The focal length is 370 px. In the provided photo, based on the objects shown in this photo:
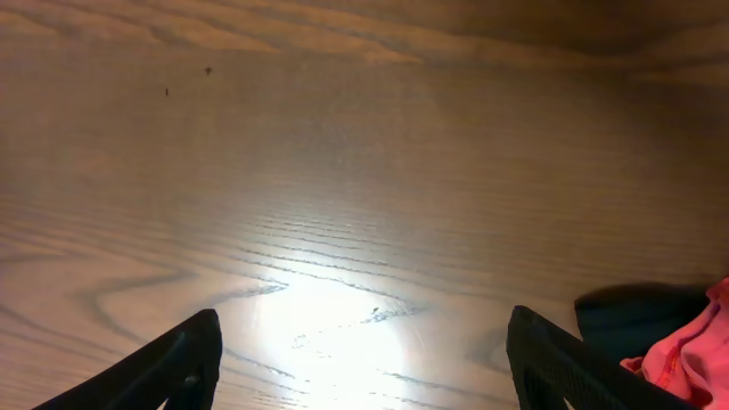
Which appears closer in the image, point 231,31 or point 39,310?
point 231,31

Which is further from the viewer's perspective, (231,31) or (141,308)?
(141,308)

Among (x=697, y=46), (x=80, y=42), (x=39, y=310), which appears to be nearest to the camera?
(x=697, y=46)

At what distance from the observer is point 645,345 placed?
24.9 cm

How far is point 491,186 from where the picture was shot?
26.7 cm

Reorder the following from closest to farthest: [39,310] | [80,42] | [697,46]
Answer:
[697,46] → [80,42] → [39,310]

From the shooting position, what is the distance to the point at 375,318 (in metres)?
0.29

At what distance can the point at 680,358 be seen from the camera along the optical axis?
9.34 inches

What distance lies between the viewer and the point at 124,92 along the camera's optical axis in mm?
290

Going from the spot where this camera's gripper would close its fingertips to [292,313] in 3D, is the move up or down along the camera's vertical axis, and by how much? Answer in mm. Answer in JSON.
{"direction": "down", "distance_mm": 54}

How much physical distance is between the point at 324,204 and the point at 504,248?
138 millimetres

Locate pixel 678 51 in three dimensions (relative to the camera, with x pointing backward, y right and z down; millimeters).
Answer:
(-243, 210, -100)

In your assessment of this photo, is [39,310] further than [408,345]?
Yes

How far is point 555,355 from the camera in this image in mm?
73

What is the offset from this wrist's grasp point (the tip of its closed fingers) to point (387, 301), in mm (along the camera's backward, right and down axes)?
(-192, 21, 41)

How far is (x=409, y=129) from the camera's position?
0.882ft

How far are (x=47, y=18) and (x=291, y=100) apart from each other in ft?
0.68

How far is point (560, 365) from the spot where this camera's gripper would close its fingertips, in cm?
4.6

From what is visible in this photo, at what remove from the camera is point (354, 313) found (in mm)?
291

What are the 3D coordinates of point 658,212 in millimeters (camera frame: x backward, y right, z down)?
(-256, 209, 6)

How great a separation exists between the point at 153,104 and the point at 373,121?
17.4 centimetres

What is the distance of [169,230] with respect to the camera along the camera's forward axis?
0.30 meters

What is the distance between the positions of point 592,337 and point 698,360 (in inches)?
2.24

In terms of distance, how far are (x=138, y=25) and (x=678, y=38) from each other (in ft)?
1.26

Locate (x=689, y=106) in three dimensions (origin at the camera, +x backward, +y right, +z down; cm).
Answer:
(-24.6, 22.1, -6.5)

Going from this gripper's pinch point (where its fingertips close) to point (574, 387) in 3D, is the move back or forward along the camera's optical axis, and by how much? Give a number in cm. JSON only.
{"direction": "back", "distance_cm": 2.8}

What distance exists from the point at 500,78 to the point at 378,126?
3.60 inches
